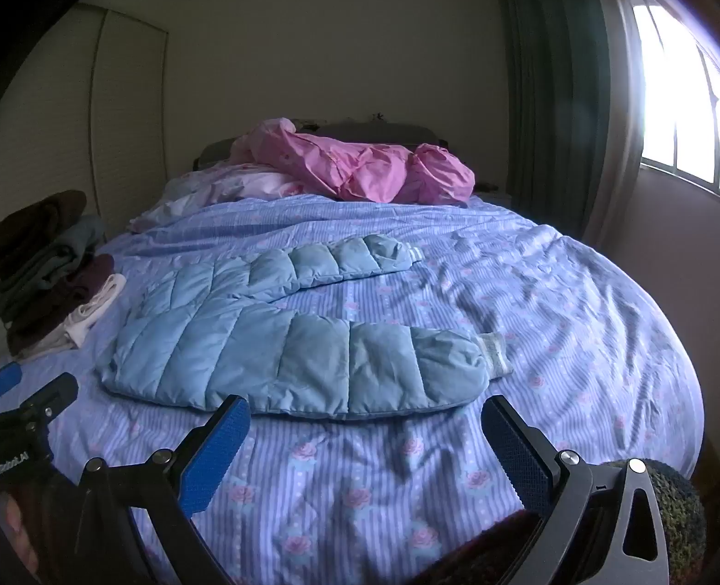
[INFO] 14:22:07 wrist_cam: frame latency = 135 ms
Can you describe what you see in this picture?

A gripper with blue pads is held over a bed where padded clothing is laid out, with a stack of folded fabric to the left and a bunched-up pink cloth at the back.

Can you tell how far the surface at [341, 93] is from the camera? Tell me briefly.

1.813 metres.

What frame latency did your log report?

135 ms

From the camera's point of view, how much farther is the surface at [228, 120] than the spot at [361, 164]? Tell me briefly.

My estimate is 0.948 metres.

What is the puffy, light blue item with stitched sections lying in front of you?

It is a pair of quilted, padded trousers.

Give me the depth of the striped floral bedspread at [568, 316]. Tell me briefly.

About 0.353 metres from the camera.

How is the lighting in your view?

Dim, with a bright window at right

